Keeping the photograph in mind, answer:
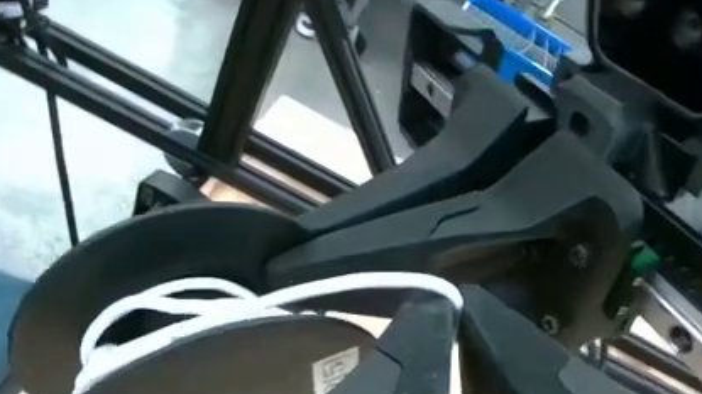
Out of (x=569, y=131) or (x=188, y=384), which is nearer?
(x=188, y=384)

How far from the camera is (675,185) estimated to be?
127 millimetres

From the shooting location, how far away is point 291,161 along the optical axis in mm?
578

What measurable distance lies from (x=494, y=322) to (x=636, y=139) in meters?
0.07

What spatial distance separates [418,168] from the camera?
0.439 feet

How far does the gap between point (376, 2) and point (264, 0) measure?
8.329 ft

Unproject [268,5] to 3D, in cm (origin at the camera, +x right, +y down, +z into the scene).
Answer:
(-6.2, -14.5, 42.7)

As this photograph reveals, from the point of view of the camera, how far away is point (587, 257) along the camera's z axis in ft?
0.38

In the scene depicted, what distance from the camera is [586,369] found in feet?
0.22

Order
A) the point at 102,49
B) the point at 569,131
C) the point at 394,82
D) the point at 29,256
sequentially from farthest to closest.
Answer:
the point at 394,82 → the point at 29,256 → the point at 102,49 → the point at 569,131

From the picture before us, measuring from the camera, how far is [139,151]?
1564mm

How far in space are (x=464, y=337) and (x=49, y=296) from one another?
0.07 metres

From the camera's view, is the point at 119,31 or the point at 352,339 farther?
the point at 119,31

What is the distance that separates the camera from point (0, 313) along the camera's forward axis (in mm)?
481

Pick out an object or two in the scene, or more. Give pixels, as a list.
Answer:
- white cord (408, 283)

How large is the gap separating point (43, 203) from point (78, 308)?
4.579ft

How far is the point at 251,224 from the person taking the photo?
113 mm

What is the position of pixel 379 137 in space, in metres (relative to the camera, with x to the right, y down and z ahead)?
(0.026, -0.051, 0.477)
